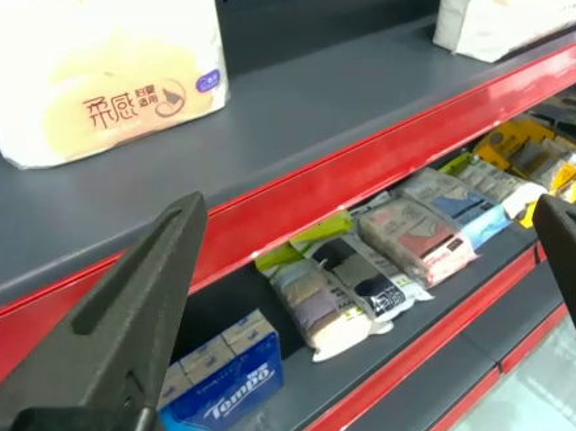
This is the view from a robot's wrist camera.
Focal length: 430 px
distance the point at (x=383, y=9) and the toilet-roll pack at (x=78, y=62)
35.9 centimeters.
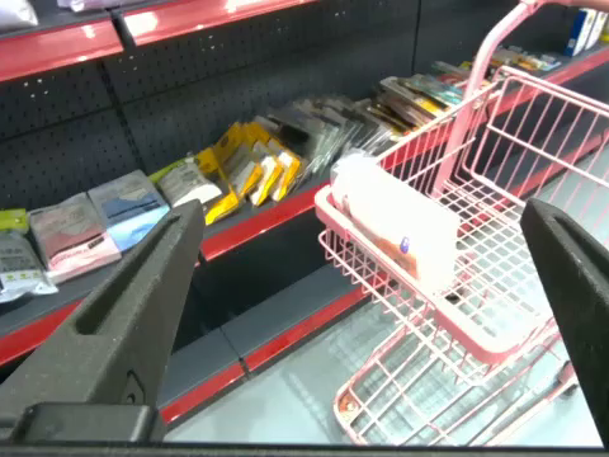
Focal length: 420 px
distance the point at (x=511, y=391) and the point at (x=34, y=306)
113.2 centimeters.
